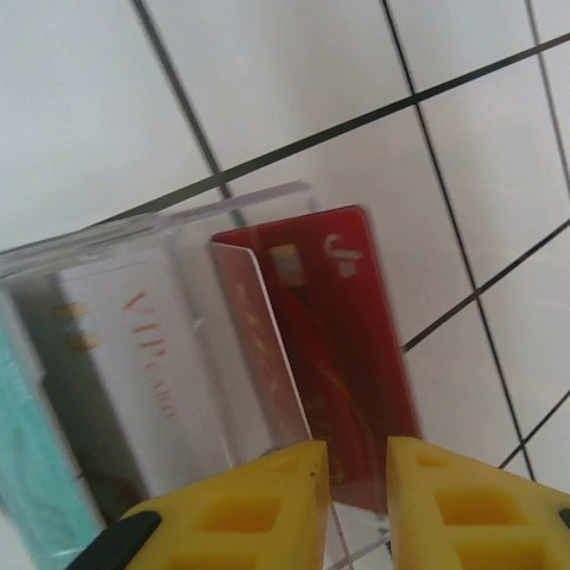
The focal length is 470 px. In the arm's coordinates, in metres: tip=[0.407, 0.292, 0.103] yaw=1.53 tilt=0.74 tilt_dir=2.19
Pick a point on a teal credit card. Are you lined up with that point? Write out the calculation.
Teal credit card: at (19, 445)
Where the gripper would land if it went straight down: (210, 383)
Error right in the picture ~ -0.055 m
Error up in the picture ~ 0.002 m
Picture right, in the arm's axes = (cos(yaw), sin(yaw)) = (cos(1.53), sin(1.53)) = (0.041, 0.999)
Picture up, in the arm's axes = (-sin(yaw), cos(yaw)) = (-0.999, 0.041)
Move = error right * picture right + error up * picture up = -0.055 * (0.041, 0.999) + 0.002 * (-0.999, 0.041) = (-0.004, -0.055) m
Target = tip + move = (0.407, 0.292) + (-0.004, -0.055) = (0.403, 0.237) m
Length of the move = sqrt((-0.004)**2 + (-0.055)**2) = 0.055 m
Lined up (within 0.02 m)? 0.055 >= 0.02, so no
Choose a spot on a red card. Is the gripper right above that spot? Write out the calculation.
Red card: at (317, 258)
Where the gripper would land if it went straight down: (210, 383)
Error right in the picture ~ 0.005 m
Error up in the picture ~ 0.041 m
Picture right, in the arm's axes = (cos(yaw), sin(yaw)) = (cos(1.53), sin(1.53)) = (0.041, 0.999)
Picture up, in the arm's axes = (-sin(yaw), cos(yaw)) = (-0.999, 0.041)
Move = error right * picture right + error up * picture up = 0.005 * (0.041, 0.999) + 0.041 * (-0.999, 0.041) = (-0.041, 0.007) m
Target = tip + move = (0.407, 0.292) + (-0.041, 0.007) = (0.366, 0.299) m
Length of the move = sqrt((-0.041)**2 + 0.007**2) = 0.042 m
Lined up (within 0.02 m)? 0.042 >= 0.02, so no
